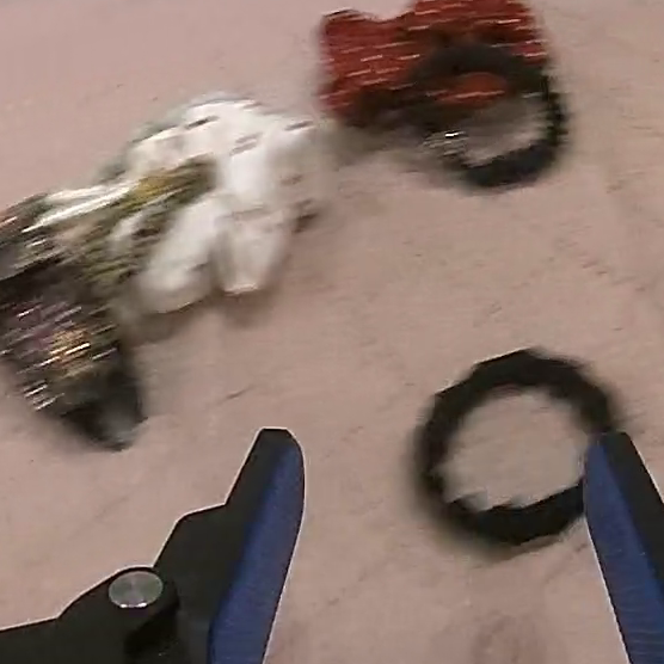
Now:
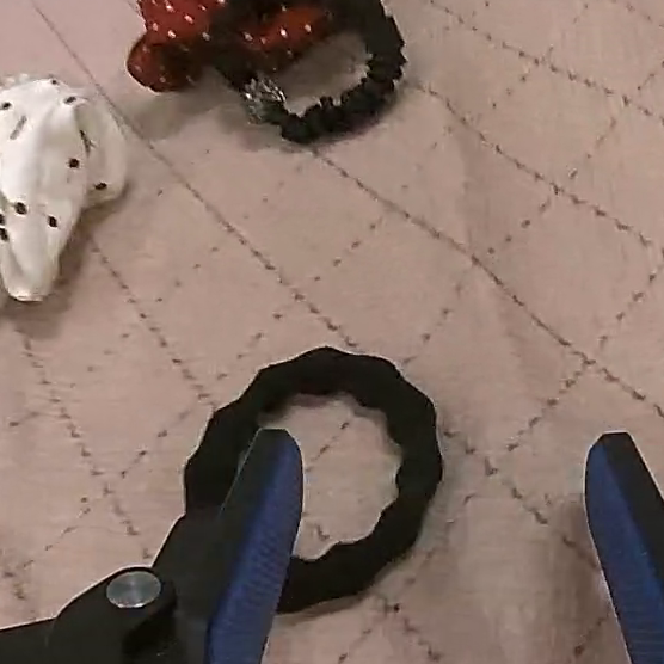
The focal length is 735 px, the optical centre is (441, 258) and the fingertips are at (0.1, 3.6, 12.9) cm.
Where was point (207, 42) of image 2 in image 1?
[404, 91]
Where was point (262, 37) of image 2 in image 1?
[453, 94]
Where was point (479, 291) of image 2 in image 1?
[644, 315]
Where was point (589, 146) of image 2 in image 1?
out of view
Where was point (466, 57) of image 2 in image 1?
[612, 131]
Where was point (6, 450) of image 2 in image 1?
[217, 421]
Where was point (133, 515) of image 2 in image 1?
[348, 480]
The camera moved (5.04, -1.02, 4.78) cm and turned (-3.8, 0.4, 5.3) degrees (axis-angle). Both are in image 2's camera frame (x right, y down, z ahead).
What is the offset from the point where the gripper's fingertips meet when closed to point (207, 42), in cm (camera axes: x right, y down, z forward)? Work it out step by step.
Same point in image 1: (404, 91)
Lens distortion: too large to triangulate
Depth by eye: about 21.4 cm
Right of the camera: about -7.3 cm
Down from the camera: about -6.7 cm
Offset = (right, down, depth) - fingertips = (-7.3, -6.7, 21.4) - (0.1, 3.6, 12.9) = (-7.4, -10.3, 8.5) cm
Between the fingers? no
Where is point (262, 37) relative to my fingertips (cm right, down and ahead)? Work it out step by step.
Same point in image 1: (453, 94)
Lens distortion: large, but it mostly cancels out here
With the camera's turn undone = (453, 94) rotated by (3.8, -0.4, -5.3) degrees = (430, 42)
Disparity in x = 430 - 262 = 168 px
Pixels from centre = 430 - 441 = -11 px
Depth = (focal length * move right - pixels from centre * move ahead) / disparity = (735 * 5.04 - (-11) * 4.78) / 168 = (3704.4 - (-52.58)) / 168 = 3756.98 / 168 = 22.4 cm
Right of the camera: about -5.7 cm
Down from the camera: about -7.1 cm
Offset = (right, down, depth) - fingertips = (-5.7, -7.1, 22.4) - (0.1, 3.6, 12.9) = (-5.8, -10.7, 9.5) cm
Between the fingers? no
